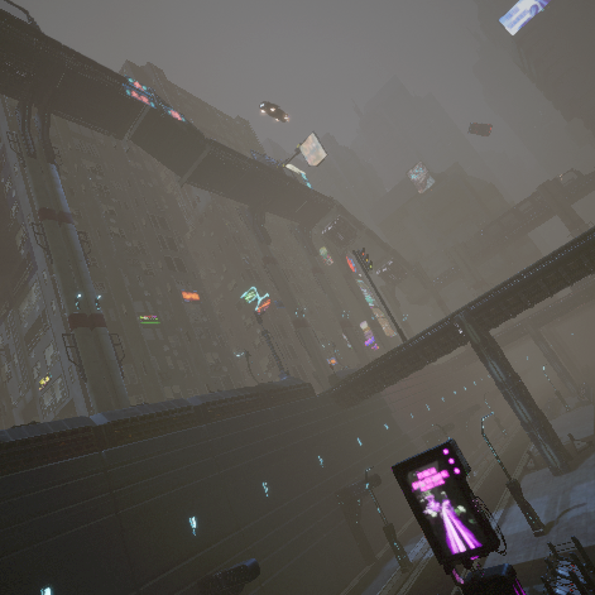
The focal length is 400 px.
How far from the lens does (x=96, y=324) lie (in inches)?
1076

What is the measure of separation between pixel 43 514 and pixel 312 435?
18205mm

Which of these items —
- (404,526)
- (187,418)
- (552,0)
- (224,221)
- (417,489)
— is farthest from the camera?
(552,0)

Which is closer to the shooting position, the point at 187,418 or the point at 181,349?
the point at 187,418

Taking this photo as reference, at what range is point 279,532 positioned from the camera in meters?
22.6

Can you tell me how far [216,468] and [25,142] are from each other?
28.6 m

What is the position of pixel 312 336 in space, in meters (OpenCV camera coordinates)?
(1.80, 4.66, 46.56)

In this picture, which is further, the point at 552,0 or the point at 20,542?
the point at 552,0

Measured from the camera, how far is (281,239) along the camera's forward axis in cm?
7183

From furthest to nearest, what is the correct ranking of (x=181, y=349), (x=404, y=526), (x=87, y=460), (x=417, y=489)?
1. (x=181, y=349)
2. (x=404, y=526)
3. (x=87, y=460)
4. (x=417, y=489)

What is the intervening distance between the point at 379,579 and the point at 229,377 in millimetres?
23784

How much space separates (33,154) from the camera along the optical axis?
31.8 m

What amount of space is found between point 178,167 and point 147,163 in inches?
652

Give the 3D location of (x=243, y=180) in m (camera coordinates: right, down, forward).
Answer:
(-6.14, -13.23, 47.08)

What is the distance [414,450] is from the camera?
39771mm

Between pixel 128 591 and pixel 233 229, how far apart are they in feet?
155

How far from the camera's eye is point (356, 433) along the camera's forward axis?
1344 inches

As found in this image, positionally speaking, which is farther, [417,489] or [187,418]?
[187,418]

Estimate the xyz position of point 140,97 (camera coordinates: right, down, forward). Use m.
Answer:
(-13.22, -16.77, 35.56)

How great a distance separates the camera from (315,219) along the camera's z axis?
60.3 metres

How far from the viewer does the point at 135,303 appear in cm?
3835

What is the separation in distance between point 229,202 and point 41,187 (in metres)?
36.5

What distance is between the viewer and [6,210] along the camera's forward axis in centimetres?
3934
